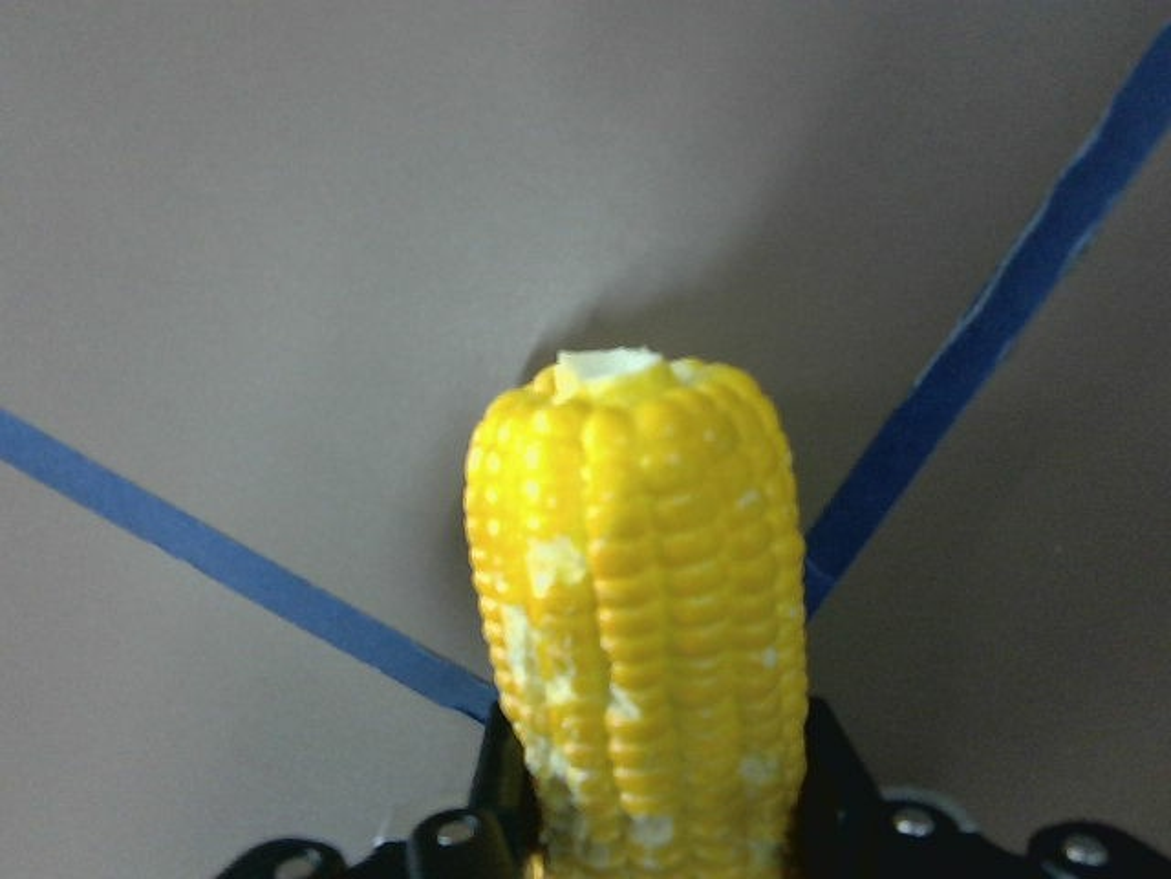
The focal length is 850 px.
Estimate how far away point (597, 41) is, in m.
0.138
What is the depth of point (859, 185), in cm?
14.0
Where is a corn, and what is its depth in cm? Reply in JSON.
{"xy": [635, 544], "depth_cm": 11.1}
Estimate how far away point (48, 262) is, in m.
0.156
